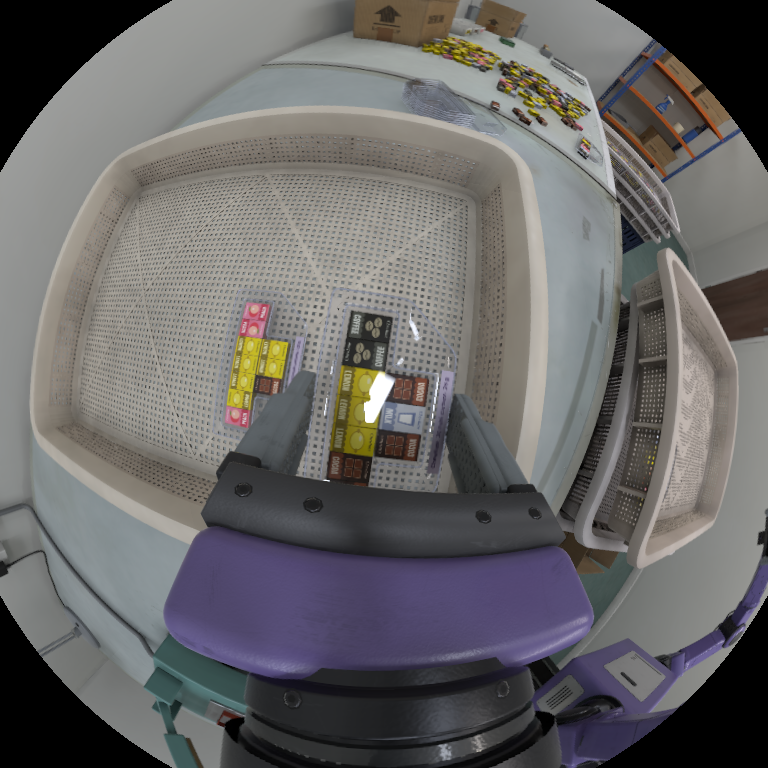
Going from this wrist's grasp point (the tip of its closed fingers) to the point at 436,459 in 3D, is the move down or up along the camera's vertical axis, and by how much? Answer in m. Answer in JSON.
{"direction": "down", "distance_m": 0.033}

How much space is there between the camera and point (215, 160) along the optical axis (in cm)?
20.7

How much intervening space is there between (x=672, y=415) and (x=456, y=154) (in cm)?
37.7

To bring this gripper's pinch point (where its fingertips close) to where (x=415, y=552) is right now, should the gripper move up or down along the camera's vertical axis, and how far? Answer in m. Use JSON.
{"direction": "down", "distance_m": 0.025}

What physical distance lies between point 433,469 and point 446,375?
0.186ft

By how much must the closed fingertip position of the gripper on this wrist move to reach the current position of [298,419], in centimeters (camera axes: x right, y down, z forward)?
(-3.4, 0.3, -4.9)

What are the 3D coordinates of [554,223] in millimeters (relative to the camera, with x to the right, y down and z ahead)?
(247, -233, 277)

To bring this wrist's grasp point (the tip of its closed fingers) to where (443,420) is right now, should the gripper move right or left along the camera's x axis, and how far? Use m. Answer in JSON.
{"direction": "right", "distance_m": 0.036}

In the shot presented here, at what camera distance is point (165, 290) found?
8.77 inches

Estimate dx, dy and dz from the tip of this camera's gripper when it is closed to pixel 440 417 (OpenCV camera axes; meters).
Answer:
(0.034, 0.008, -0.001)

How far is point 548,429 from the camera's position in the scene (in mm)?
262

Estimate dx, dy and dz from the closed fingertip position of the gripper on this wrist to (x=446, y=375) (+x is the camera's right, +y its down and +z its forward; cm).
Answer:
(3.8, -1.7, 0.0)

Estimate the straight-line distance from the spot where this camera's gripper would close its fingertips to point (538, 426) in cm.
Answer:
11.7

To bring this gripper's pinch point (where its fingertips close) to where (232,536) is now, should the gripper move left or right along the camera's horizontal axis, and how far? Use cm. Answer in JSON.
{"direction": "left", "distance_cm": 3.1}

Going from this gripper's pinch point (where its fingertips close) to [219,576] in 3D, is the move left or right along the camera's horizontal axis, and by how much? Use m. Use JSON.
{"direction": "left", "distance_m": 0.030}

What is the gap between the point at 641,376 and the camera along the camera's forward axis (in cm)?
24.2

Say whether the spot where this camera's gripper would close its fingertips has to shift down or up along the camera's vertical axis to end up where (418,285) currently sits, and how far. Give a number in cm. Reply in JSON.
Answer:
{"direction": "up", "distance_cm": 11.0}

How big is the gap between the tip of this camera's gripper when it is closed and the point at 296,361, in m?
0.11

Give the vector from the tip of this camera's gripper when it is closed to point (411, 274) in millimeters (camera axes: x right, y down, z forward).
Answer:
(29, -123, 99)
